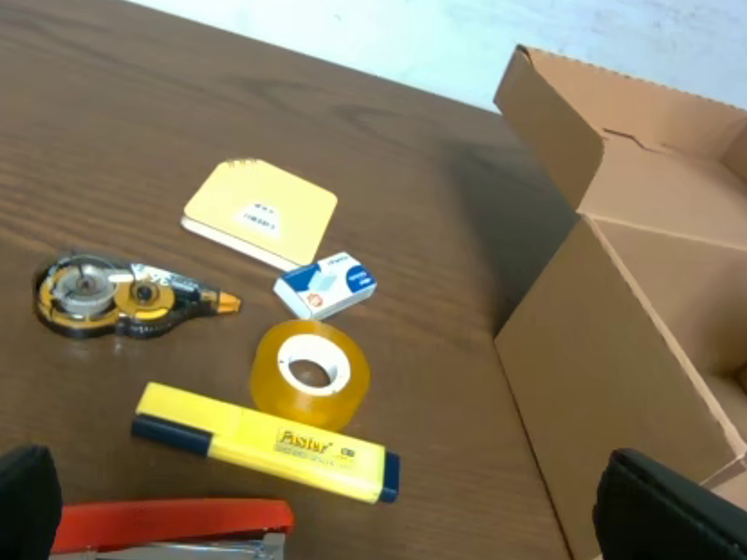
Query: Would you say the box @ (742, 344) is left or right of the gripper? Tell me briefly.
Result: right
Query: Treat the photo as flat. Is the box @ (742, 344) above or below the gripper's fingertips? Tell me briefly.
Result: In the photo, the box @ (742, 344) is above the gripper's fingertips.
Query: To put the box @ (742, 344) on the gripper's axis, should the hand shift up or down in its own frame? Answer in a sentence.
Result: The gripper should go down.
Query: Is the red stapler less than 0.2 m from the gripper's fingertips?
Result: yes
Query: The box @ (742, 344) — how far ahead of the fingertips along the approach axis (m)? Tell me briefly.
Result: Roughly 0.240 m.
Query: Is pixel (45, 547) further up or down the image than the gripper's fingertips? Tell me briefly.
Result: Pixel (45, 547) is further down in the image.
